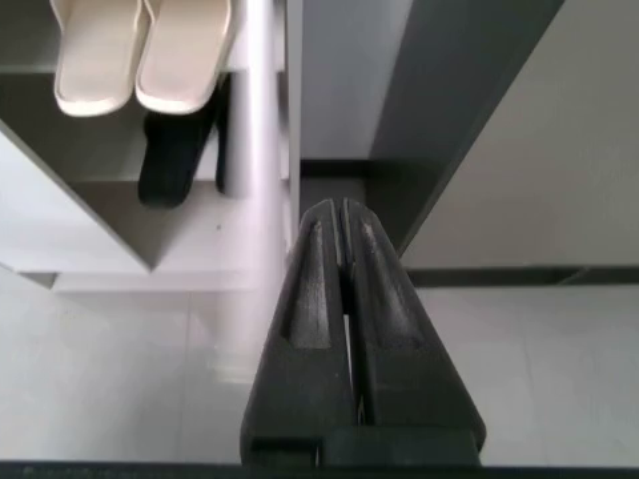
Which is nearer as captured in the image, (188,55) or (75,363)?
(188,55)

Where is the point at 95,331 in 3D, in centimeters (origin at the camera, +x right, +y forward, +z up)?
(-50.3, 96.9, -20.8)

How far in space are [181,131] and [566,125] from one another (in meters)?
0.524

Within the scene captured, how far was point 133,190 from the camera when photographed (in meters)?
0.908

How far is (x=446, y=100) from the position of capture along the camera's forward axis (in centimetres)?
53.0

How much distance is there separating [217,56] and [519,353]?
0.923 metres

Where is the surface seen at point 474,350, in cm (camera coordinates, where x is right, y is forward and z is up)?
(35.5, 101.7, -25.5)

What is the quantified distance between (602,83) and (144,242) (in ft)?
2.579

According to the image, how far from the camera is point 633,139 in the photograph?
491 millimetres

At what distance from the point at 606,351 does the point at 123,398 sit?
3.608 feet

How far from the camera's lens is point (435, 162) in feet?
1.838

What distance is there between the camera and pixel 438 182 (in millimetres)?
549

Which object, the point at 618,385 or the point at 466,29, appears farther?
the point at 618,385

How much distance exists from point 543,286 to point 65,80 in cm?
104.8

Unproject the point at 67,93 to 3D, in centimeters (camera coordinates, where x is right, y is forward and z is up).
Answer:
(-24.8, 42.2, 14.3)

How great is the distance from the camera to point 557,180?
1.850ft

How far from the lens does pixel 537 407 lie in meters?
0.992

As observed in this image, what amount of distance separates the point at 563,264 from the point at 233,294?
0.706m

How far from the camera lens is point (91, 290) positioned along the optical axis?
0.993 meters

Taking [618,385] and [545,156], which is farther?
[618,385]

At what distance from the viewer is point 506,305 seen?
3.447ft
